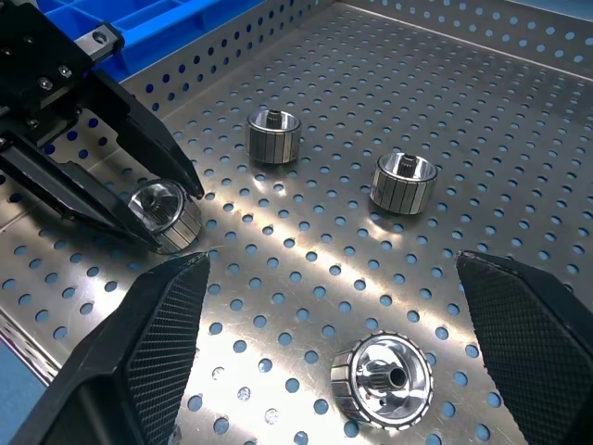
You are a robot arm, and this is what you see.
### Pick the nearer of the point at x=554, y=339 and the point at x=321, y=325.
Options: the point at x=321, y=325 | the point at x=554, y=339
the point at x=554, y=339

### Estimate, in the real 3D scene, the distance from the point at x=574, y=354 to the point at x=321, y=325.
Options: 5.6 in | 2.9 in
5.6 in

### what is distance of the point at x=519, y=158 to the camera
Options: 11.0 in | 17.8 in
11.0 in

### The point at x=574, y=354 is how far from the camera?
Options: 2.4 in | 1.1 in
2.4 in

### Which has the larger distance to the camera, the point at x=389, y=189 or the point at x=363, y=103?
Options: the point at x=389, y=189 | the point at x=363, y=103
the point at x=363, y=103

### Depth of the point at x=477, y=192 from the viewer?
Options: 5.1 in | 10.1 in
10.1 in

